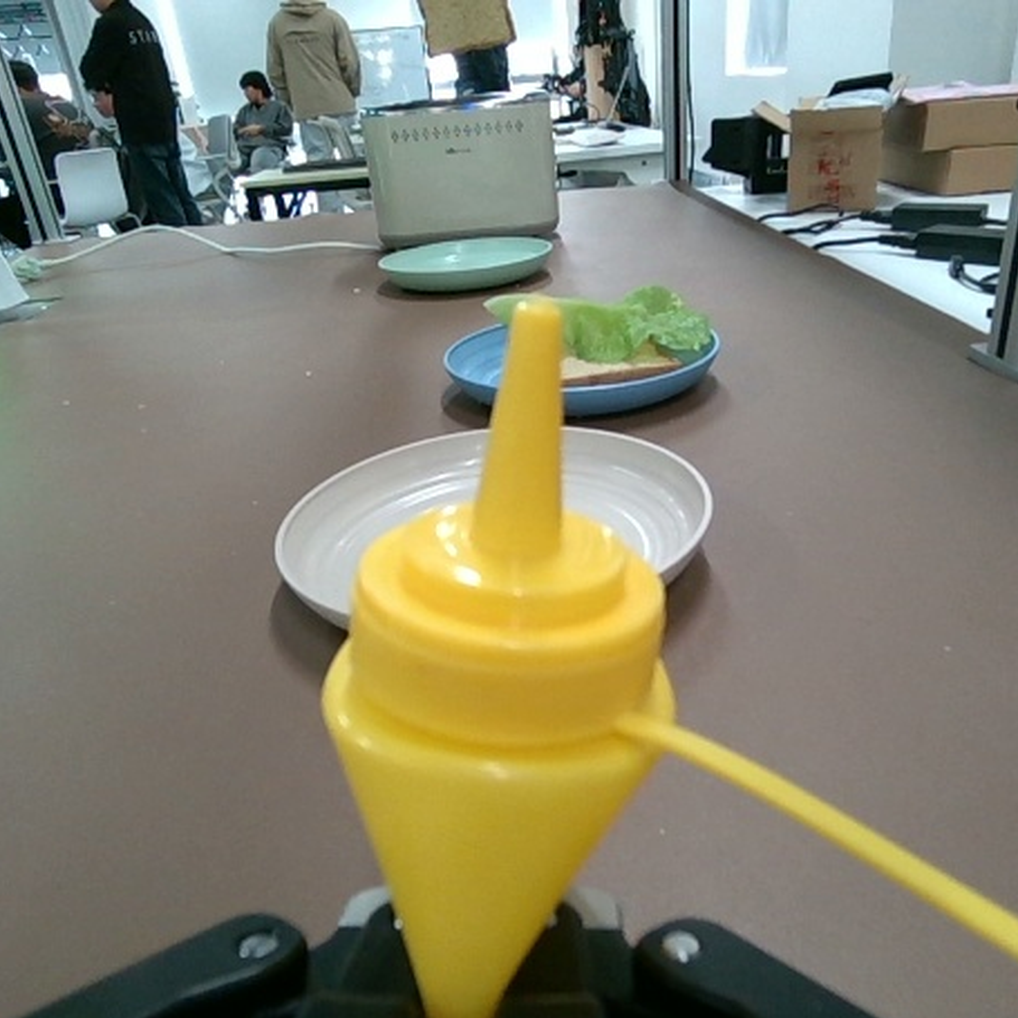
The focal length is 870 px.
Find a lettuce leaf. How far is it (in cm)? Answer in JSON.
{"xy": [600, 330], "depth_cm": 61.3}
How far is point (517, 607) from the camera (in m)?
0.09
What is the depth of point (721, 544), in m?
0.41
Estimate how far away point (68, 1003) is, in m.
0.10
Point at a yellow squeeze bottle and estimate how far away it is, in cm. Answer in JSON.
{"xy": [500, 649], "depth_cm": 8.6}
